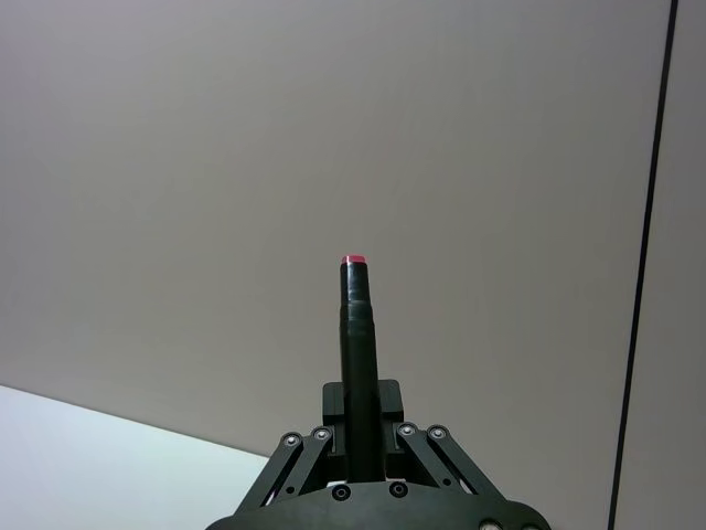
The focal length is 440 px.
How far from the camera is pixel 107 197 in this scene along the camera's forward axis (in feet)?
1.698

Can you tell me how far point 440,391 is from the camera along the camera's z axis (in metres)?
0.401

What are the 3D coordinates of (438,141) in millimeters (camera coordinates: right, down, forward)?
(74, -104, 365)

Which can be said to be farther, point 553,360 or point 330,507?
point 553,360

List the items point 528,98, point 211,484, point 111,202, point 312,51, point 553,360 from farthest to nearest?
point 111,202 > point 211,484 > point 312,51 > point 553,360 > point 528,98

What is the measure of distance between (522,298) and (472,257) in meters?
0.052

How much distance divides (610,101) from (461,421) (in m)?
0.289

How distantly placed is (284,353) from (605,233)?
1.044 ft

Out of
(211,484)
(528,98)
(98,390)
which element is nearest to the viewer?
(528,98)

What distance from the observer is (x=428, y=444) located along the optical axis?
5.33 inches

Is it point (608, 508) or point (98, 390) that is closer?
point (608, 508)

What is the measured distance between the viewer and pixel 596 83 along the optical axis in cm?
31.5

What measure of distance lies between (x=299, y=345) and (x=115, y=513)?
0.740ft

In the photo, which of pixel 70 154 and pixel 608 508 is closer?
pixel 608 508

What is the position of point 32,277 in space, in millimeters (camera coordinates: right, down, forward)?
(-442, 17, 599)

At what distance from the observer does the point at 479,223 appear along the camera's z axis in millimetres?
364

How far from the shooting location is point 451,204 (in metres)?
0.370

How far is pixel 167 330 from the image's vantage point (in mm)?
519

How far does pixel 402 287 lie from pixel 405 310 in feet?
0.072

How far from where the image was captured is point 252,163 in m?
0.437

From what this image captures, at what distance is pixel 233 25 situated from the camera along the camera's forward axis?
420 mm

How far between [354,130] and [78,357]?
49.0 cm

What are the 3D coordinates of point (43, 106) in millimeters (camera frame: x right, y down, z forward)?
(-381, -197, 535)
